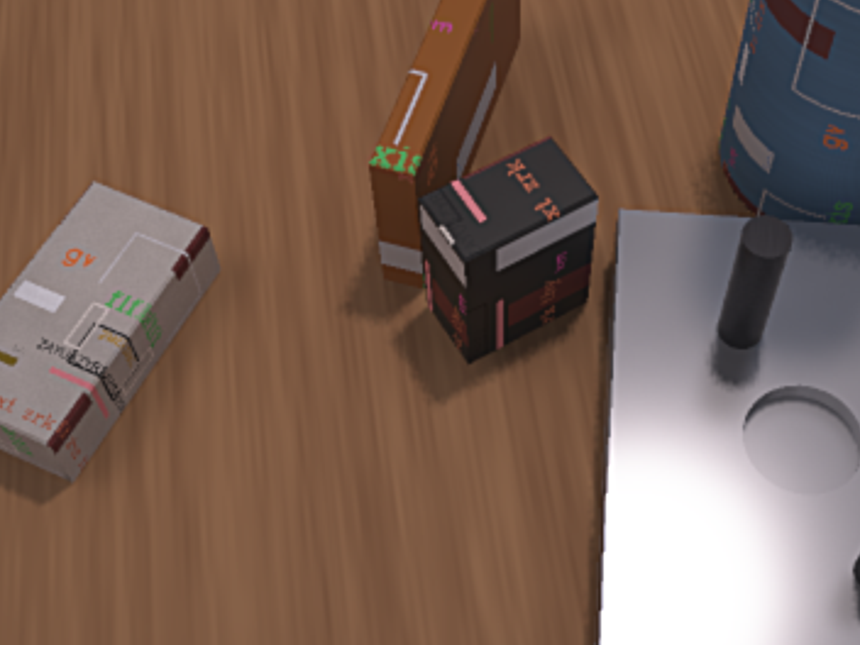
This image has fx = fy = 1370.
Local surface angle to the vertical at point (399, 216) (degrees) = 0
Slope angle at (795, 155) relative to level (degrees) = 90
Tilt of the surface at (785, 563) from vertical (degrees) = 90
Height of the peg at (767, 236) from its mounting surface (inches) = 1.7
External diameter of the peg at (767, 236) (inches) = 0.5
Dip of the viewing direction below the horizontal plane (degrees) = 59
